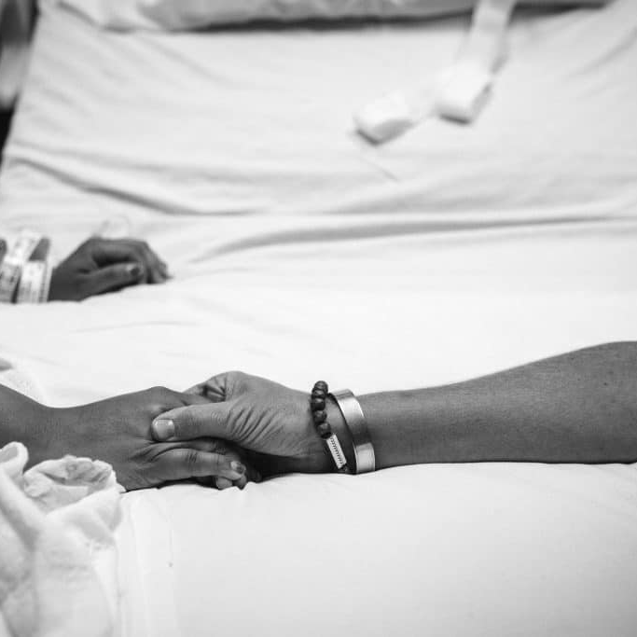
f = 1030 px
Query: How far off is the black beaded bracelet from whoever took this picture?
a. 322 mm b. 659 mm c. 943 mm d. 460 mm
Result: b.
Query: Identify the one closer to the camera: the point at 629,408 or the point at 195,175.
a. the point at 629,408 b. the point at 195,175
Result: a.
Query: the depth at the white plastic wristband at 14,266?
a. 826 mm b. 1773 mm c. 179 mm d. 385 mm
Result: a.
